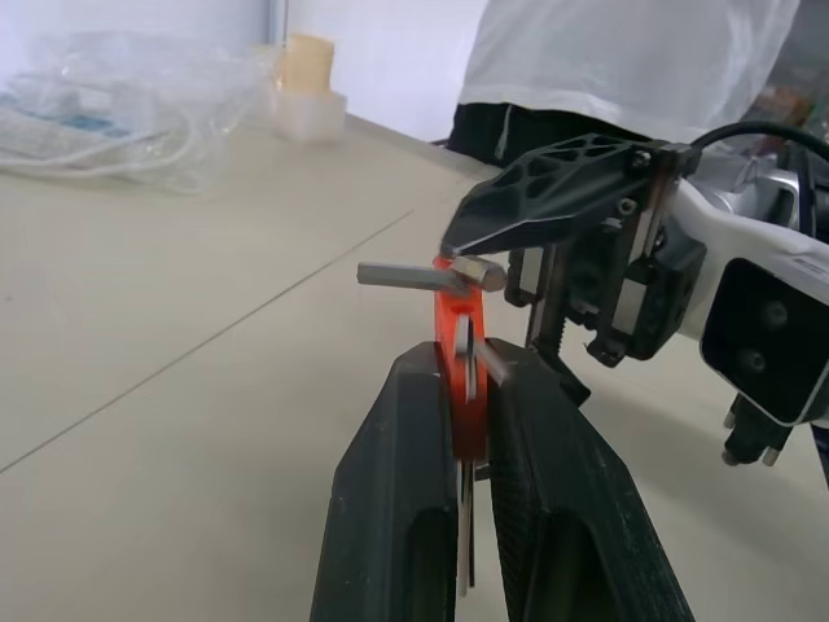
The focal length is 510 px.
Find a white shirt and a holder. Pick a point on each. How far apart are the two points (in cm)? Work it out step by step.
White shirt: at (621, 65), depth ≈ 64.1 cm
Holder: at (459, 363), depth ≈ 8.3 cm
Difference across the image ≈ 40.7 cm
Depth difference = 64.1 - 8.3 = 55.8 cm
Distance = sqrt(difference across the image^2 + depth difference^2) = sqrt(40.7^2 + 55.8^2) = 69.1 cm
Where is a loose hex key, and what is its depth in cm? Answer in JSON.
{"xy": [428, 274], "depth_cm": 9.7}
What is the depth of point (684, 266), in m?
0.164
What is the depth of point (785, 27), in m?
0.650
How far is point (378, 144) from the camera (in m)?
0.727
